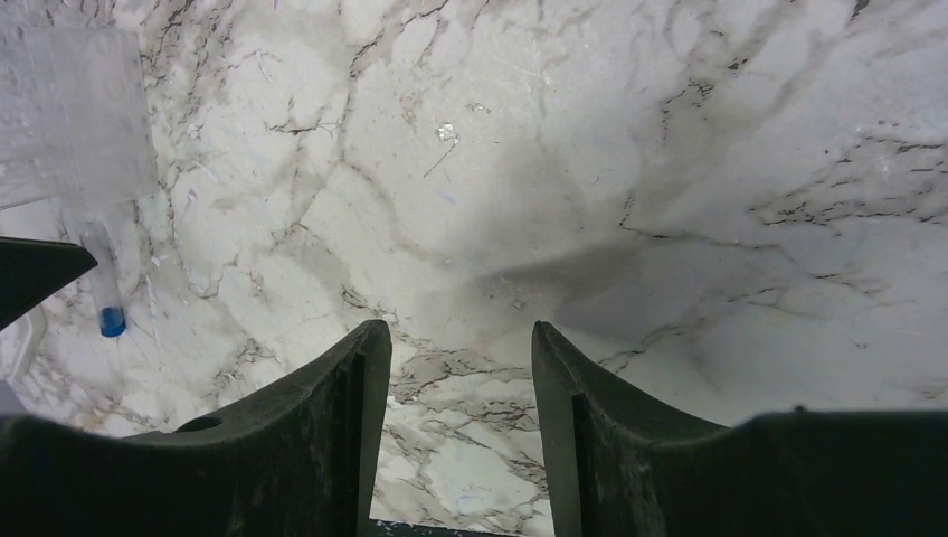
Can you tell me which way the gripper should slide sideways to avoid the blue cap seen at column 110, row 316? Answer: right
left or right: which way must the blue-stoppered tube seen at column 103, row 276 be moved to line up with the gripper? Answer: right
